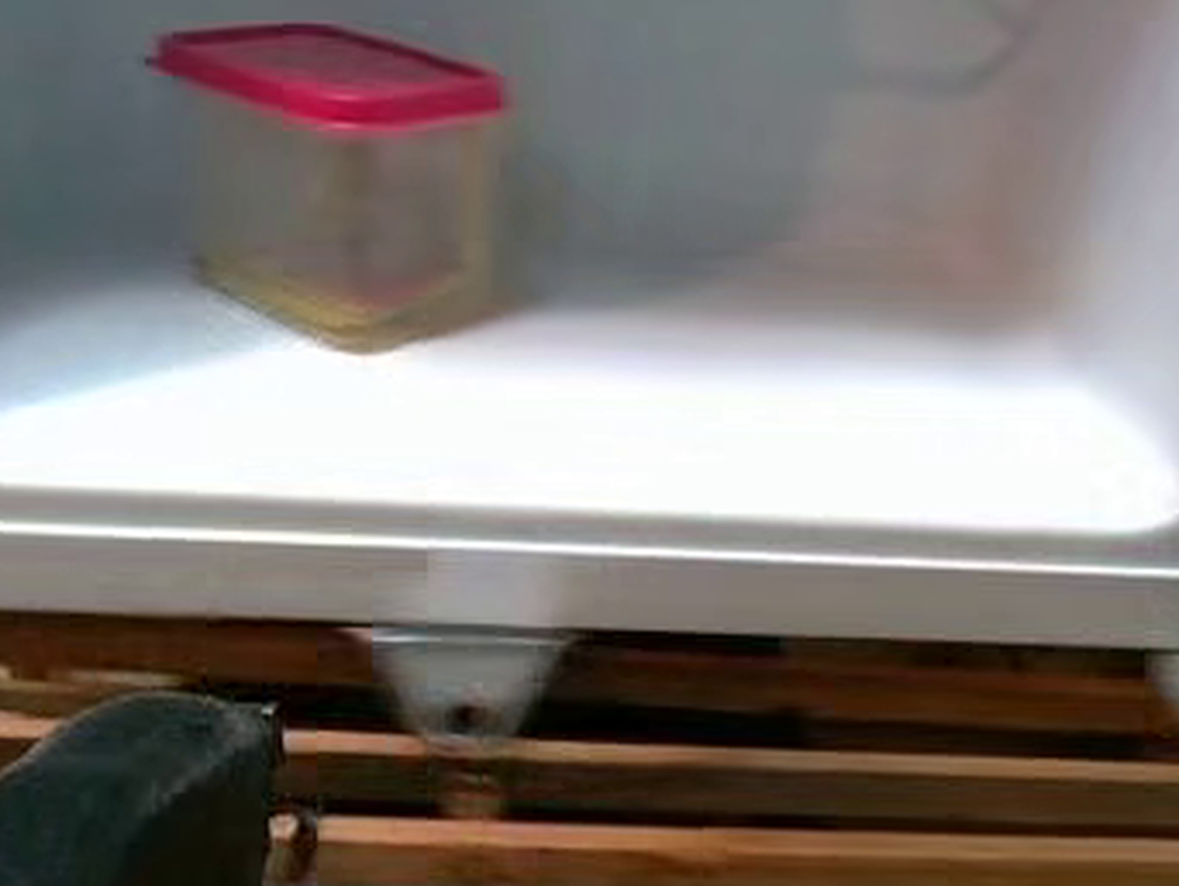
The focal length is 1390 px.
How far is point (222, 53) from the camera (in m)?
0.368
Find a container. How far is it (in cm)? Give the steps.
Pixel: (343, 184)
Edge pixels: (198, 187), (498, 187)
Apparent span = 498 − 198 = 300 px
True span ≈ 8.2 cm
Depth = focal length × true span / apparent span = 1390 × 8.2 / 300 = 38.0 cm
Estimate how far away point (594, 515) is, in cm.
32.4
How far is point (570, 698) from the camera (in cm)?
33.5
